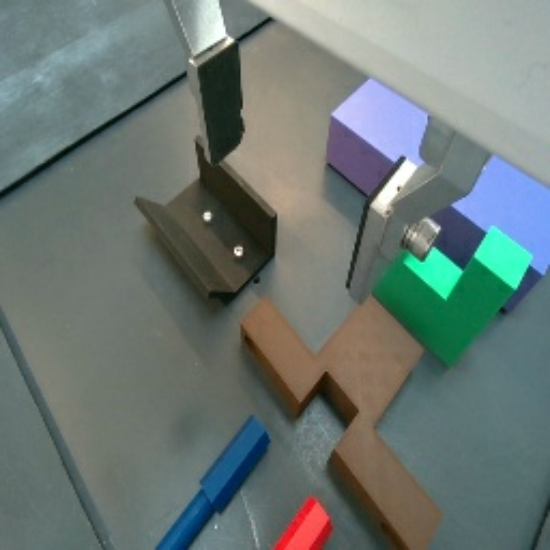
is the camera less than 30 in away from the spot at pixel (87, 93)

yes

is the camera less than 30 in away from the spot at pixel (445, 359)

yes

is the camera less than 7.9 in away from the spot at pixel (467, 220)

no

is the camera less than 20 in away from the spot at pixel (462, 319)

yes

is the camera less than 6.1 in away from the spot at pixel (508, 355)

no

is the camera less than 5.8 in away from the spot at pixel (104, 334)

no

